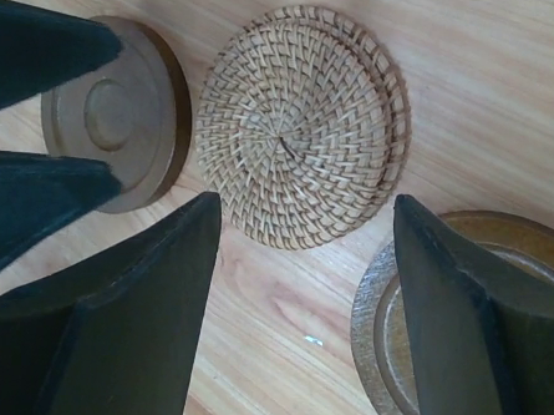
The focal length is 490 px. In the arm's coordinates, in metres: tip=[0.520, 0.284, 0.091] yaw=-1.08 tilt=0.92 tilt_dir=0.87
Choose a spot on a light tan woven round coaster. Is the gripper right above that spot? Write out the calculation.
Light tan woven round coaster: pixel (303, 126)
Where the gripper would land: (367, 186)
Error right in the image ≈ -0.029 m
Error up in the image ≈ 0.024 m
Image right, in the arm's axes = (cos(yaw), sin(yaw)) = (cos(-1.08), sin(-1.08)) = (0.471, -0.882)
Image up, in the arm's axes = (-sin(yaw), cos(yaw)) = (0.882, 0.471)
Move = error right × image right + error up × image up = -0.029 × (0.471, -0.882) + 0.024 × (0.882, 0.471) = (0.008, 0.037) m
New position = tip + move = (0.520, 0.284) + (0.008, 0.037) = (0.528, 0.321) m
Distance to move = √(0.008² + 0.037²) = 0.038 m
Lined up (within 0.02 m)? 0.038 ≥ 0.02, so no
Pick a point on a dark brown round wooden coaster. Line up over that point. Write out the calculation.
Dark brown round wooden coaster: pixel (123, 115)
Where the gripper would land: (367, 186)
Error right in the image ≈ -0.147 m
Error up in the image ≈ 0.031 m
Image right, in the arm's axes = (cos(yaw), sin(yaw)) = (cos(-1.08), sin(-1.08)) = (0.471, -0.882)
Image up, in the arm's axes = (-sin(yaw), cos(yaw)) = (0.882, 0.471)
Move = error right × image right + error up × image up = -0.147 × (0.471, -0.882) + 0.031 × (0.882, 0.471) = (-0.042, 0.144) m
New position = tip + move = (0.520, 0.284) + (-0.042, 0.144) = (0.478, 0.428) m
Distance to move = √((-0.042)² + 0.144²) = 0.150 m
Lined up before moving (within 0.02 m)? 0.150 ≥ 0.02, so no
